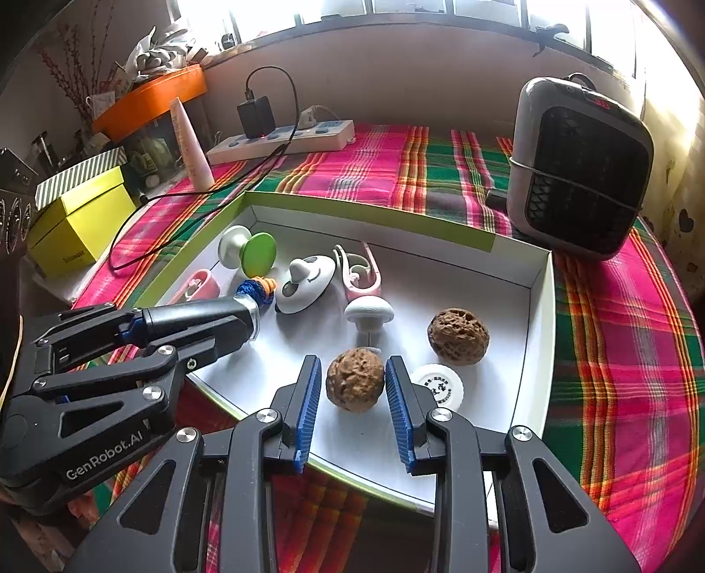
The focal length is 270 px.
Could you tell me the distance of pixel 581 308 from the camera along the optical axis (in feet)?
0.46

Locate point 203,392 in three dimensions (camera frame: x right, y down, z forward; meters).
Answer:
(-0.068, 0.045, 0.106)

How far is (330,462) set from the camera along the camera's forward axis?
0.368 feet

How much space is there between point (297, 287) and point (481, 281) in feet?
0.39

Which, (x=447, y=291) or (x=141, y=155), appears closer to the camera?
(x=447, y=291)

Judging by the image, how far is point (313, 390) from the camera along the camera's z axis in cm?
9.9

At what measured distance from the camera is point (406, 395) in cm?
9.0

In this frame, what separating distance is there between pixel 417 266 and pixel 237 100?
0.55m

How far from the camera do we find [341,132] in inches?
12.86

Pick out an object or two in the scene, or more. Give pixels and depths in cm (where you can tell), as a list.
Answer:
- small white disc (439, 388)
- heater (577, 168)
- brown walnut (355, 386): 11.0 cm
- white mushroom knob (368, 315): 13.7 cm

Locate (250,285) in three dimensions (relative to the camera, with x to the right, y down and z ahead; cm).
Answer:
(-6.4, -0.6, 16.5)

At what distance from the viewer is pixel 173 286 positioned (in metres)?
0.18

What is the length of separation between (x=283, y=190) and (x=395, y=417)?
0.837 ft

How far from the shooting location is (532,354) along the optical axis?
4.62 inches

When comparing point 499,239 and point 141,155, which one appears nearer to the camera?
point 499,239

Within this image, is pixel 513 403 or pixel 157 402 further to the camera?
pixel 513 403

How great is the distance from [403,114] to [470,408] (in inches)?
18.98

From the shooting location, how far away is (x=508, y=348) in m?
0.13
